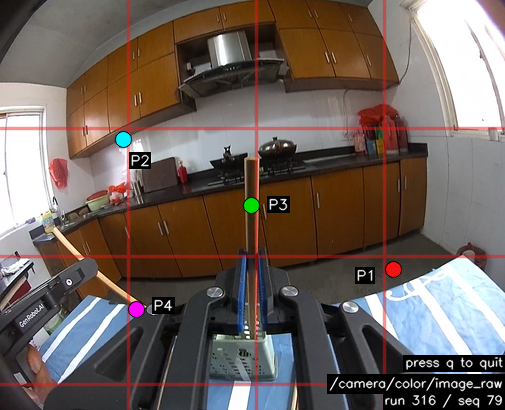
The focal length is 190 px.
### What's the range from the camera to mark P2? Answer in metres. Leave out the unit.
1.81

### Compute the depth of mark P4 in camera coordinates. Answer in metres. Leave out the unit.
0.41

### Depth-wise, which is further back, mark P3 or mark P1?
mark P1

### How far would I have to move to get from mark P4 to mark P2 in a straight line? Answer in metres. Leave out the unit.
2.11

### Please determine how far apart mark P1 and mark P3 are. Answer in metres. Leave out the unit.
1.55

